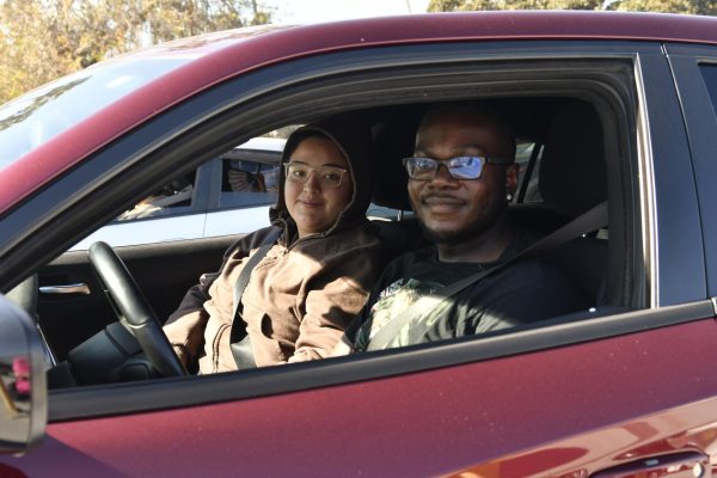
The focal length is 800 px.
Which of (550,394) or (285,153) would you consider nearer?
(550,394)

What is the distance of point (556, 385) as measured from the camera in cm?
135

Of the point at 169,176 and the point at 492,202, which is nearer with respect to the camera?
the point at 169,176

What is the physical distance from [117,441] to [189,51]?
74 centimetres

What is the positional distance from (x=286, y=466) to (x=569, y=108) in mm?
1306

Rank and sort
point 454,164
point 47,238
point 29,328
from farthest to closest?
point 454,164 → point 47,238 → point 29,328

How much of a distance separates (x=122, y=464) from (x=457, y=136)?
1.40 metres

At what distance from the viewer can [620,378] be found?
1.38 meters

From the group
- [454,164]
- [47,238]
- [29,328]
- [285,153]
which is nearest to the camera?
[29,328]

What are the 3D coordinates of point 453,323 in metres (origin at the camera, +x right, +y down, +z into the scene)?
(0.23, 0.20, 1.90)

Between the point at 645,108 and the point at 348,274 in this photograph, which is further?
the point at 348,274

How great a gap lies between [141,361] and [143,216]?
2.59 meters

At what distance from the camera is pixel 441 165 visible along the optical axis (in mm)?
2234

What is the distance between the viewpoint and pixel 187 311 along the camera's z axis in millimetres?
2789

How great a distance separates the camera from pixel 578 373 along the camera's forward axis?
138 centimetres

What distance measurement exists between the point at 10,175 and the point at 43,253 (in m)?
0.14

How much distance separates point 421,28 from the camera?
1.45 m

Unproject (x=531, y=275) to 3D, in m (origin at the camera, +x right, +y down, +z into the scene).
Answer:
(0.41, 0.09, 1.92)

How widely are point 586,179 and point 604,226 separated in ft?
0.90

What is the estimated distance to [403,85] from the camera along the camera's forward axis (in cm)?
144

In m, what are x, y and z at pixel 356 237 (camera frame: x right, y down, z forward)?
(-0.01, -0.01, 2.56)

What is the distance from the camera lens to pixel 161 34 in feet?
65.1

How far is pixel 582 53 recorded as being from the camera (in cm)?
154
